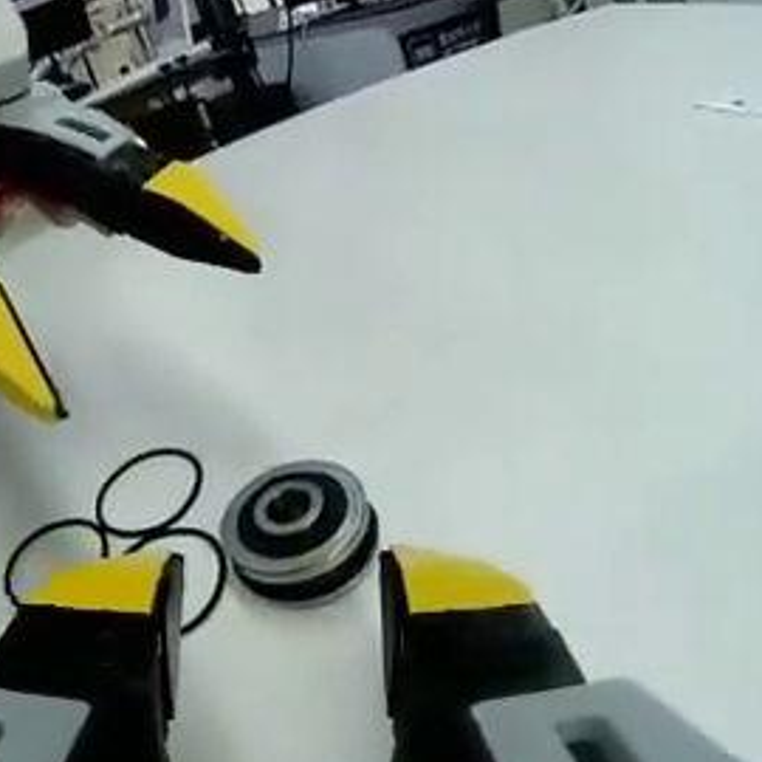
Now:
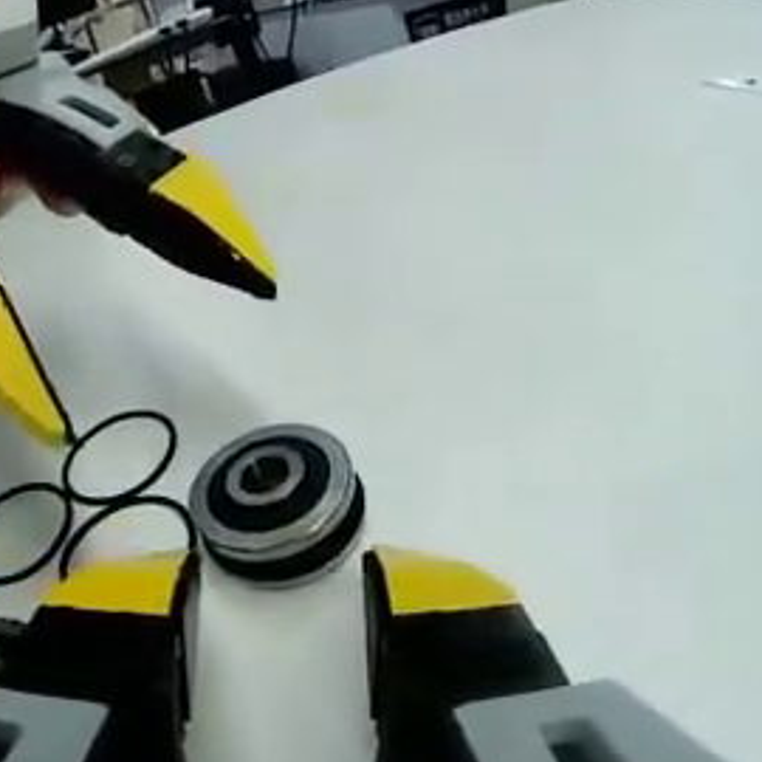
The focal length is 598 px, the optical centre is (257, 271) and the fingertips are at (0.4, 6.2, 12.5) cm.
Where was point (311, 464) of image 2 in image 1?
[330, 496]
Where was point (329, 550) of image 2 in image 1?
[347, 572]
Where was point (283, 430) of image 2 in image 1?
[304, 466]
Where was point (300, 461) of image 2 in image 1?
[320, 494]
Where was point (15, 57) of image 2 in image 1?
[13, 86]
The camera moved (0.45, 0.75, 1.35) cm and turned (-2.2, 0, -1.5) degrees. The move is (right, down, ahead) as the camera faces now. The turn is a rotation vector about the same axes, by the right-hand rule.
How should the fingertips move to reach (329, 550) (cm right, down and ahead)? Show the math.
In image 1: (347, 572)
Lens distortion: too large to triangulate
Depth ≈ 12.8 cm
Right of the camera ≈ 1.7 cm
Down from the camera ≈ 6.5 cm
From the fingertips = (right, down, depth) - fingertips = (1.7, 6.5, 12.8) - (0.4, 6.2, 12.5) = (1.3, 0.3, 0.3) cm
Between the fingers? yes
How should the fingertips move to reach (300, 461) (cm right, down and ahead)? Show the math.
In image 1: (320, 494)
Lens distortion: small
Corrected for the turn = (320, 494) rotated by (2.2, 0, 1.5) degrees = (314, 470)
Shift in x = 314 - 300 = 14 px
Pixels from centre = 314 - 257 = 57 px
Depth = (focal length × move right - pixels from centre × move ahead) / shift = (598 × 0.45 - 57 × 1.35) / 14 = (269.1 - 76.95) / 14 = 192.15 / 14 = 13.7 cm
Right of the camera = (x - centre x) × depth / focal length = (300 - 257) × 13.7 / 598 = 1.0 cm
Down from the camera = (y - centre y) × depth / focal length = (461 - 271) × 13.7 / 598 = 4.4 cm
From the fingertips = (right, down, depth) - fingertips = (1.0, 4.4, 13.7) - (0.4, 6.2, 12.5) = (0.6, -1.8, 1.2) cm
Between the fingers? maybe
